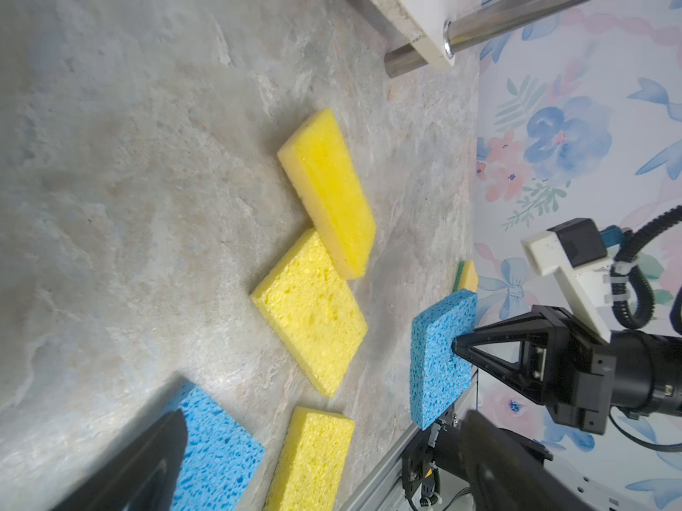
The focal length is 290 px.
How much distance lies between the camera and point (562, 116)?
61.9 centimetres

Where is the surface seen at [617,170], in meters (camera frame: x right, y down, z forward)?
(0.510, -0.148, 0.574)

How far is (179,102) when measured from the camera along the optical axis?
0.516 ft

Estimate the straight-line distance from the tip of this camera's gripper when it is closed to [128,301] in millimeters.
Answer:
117

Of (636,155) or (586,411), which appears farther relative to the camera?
(636,155)

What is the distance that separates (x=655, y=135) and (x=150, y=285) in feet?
2.584

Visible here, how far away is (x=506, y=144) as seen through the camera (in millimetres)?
677

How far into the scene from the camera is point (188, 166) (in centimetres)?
16.2

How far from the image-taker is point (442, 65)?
0.307 metres

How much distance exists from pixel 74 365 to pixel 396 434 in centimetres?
38.1

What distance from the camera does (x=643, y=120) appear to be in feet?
1.811

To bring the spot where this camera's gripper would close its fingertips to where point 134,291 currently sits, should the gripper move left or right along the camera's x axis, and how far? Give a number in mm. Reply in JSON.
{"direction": "left", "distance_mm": 101}

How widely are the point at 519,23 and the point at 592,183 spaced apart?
0.472m

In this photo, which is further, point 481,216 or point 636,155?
point 481,216

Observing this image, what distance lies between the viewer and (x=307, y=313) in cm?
22.2

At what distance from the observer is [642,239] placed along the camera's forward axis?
22.8 centimetres

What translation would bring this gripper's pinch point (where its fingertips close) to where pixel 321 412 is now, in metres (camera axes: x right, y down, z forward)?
(-0.010, 0.076, 0.154)

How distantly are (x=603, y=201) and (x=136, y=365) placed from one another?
30.23 inches

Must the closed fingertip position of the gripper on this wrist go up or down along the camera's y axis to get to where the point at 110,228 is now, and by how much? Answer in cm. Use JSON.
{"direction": "up", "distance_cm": 6.6}

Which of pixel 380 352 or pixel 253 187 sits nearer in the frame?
pixel 253 187

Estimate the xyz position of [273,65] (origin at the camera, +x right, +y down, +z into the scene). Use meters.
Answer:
(-0.050, -0.129, 0.208)

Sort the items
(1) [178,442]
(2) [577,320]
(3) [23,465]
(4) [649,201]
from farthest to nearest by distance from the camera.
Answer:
(4) [649,201] → (2) [577,320] → (3) [23,465] → (1) [178,442]

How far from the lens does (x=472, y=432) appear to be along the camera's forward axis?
87mm

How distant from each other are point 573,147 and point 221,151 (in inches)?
27.68

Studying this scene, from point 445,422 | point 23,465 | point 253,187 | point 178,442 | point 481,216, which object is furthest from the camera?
point 481,216

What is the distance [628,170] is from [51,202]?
798mm

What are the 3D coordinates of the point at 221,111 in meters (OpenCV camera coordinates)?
(-0.076, -0.085, 0.177)
